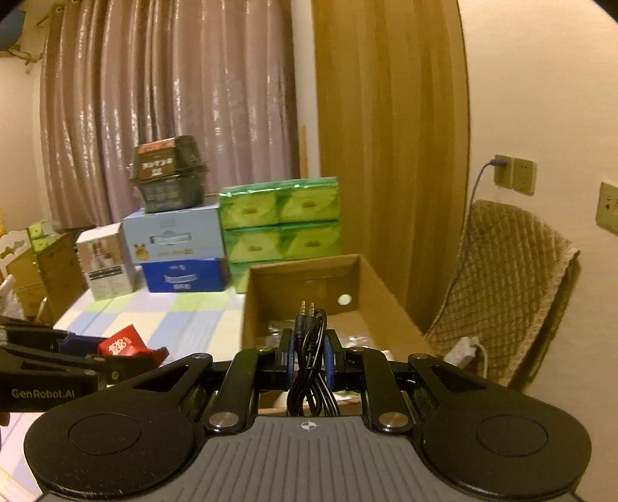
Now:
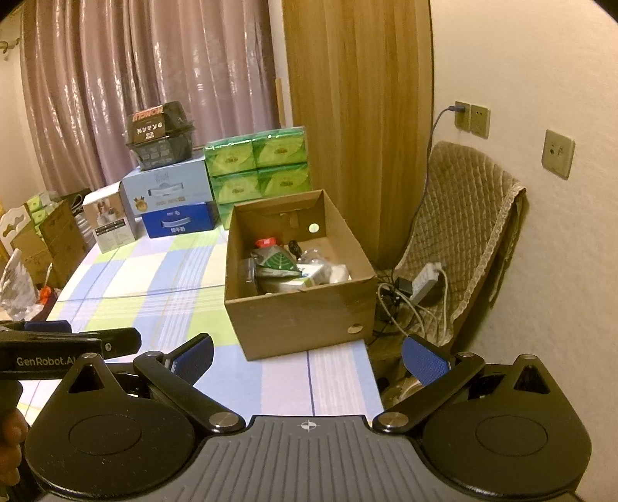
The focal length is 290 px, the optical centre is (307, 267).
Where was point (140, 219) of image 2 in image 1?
[140, 268]
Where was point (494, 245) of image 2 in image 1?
[544, 316]
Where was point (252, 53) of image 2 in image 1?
[274, 99]
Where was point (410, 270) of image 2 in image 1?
[438, 343]
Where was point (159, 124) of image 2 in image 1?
[169, 160]
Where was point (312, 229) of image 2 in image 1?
[342, 300]
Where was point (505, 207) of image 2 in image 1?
[558, 273]
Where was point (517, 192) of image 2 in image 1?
[572, 256]
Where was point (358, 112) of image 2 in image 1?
[391, 165]
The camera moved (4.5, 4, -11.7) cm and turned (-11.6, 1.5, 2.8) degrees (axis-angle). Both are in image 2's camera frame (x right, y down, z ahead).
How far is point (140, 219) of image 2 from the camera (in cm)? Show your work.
In image 1: (140, 268)
Lens distortion: too large to triangulate
Depth by eye ~ 95.9 cm
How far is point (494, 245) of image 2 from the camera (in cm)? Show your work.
In image 1: (544, 316)
Lens distortion: too large to triangulate
Depth by eye ~ 61.7 cm
